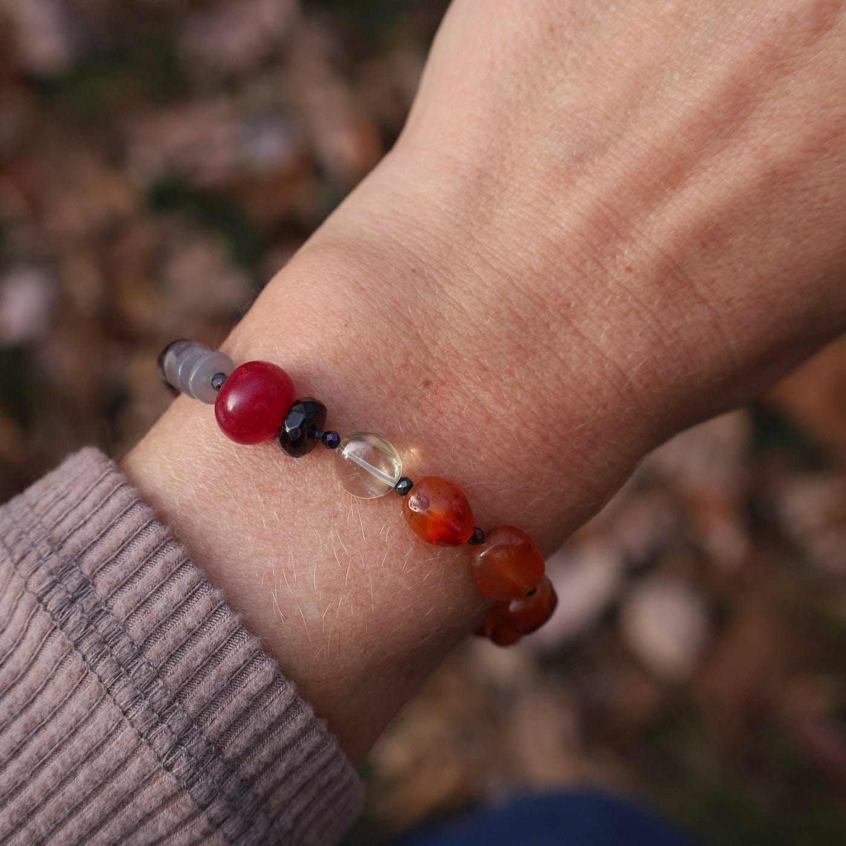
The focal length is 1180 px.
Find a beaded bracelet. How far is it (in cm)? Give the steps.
Location: (369, 478)
Edge pixels: (173, 342), (555, 603)
Apparent size = sqrt((555 - 173)^2 + (603 - 342)^2) = 463 px
Actual size: about 6.6 cm
Distance = focal length * actual size / apparent size = 1180 * 6.6 / 463 = 16.8 cm
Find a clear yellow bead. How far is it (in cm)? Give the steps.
Location: (367, 464)
Edge pixels: (341, 440), (393, 489)
Apparent size = sqrt((393 - 341)^2 + (489 - 440)^2) = 71 px
Actual size: about 1.0 cm
Distance = focal length * actual size / apparent size = 1180 * 1.0 / 71 = 16.6 cm
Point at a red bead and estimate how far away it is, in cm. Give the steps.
Location: (254, 402)
Edge pixels: (228, 437), (279, 367)
Apparent size = sqrt((279 - 228)^2 + (437 - 367)^2) = 87 px
Actual size: about 1.2 cm
Distance = focal length * actual size / apparent size = 1180 * 1.2 / 87 = 16.3 cm
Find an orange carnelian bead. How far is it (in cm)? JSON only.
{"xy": [507, 564], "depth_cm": 17.0}
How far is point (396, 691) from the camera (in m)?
0.179
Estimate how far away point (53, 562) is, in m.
0.163
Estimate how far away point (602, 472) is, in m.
0.181
